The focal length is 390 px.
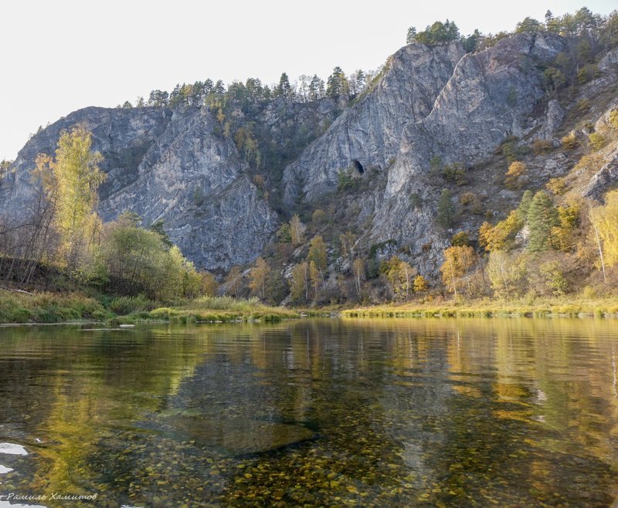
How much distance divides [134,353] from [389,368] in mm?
8903

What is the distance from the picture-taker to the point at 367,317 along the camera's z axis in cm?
6369

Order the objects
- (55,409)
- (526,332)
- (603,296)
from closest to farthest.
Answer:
(55,409) < (526,332) < (603,296)

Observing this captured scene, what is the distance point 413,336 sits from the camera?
22250mm

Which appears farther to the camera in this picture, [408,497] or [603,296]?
[603,296]

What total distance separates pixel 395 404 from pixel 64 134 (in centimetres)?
5334

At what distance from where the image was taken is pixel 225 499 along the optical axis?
3379 mm

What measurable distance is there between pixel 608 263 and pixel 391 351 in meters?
57.8

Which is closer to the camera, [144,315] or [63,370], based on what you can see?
[63,370]

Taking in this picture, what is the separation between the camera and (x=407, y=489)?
3592 millimetres

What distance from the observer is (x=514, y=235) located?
7994cm

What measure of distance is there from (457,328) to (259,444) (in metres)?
27.7

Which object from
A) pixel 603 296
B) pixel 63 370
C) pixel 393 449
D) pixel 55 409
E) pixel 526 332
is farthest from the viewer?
pixel 603 296

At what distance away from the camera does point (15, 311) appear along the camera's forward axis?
27375 mm

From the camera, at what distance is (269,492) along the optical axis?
11.5 ft

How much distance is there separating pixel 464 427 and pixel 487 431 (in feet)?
1.02

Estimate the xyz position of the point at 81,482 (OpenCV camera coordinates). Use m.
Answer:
(-2.18, 2.19, 3.70)

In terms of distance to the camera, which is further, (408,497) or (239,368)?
(239,368)

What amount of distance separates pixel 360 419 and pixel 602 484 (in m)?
3.01

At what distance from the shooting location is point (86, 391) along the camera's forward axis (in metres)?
7.72

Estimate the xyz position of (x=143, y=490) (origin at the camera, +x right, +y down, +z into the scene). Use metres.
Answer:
(-1.51, 2.15, 3.52)

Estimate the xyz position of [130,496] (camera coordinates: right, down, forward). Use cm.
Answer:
(-157, 214, 342)

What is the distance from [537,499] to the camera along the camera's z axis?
3354mm
